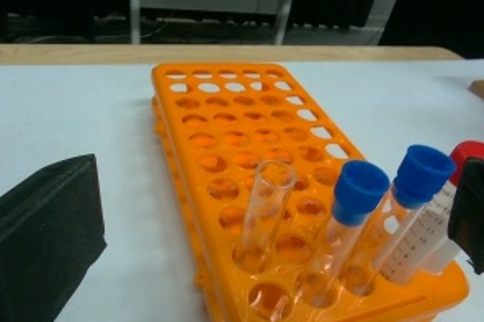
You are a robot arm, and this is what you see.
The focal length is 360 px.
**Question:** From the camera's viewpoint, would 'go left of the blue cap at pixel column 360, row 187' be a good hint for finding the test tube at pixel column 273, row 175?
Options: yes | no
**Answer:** yes

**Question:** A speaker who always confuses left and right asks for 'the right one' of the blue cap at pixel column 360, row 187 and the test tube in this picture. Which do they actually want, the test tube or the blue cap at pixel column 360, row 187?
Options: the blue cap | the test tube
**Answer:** the test tube

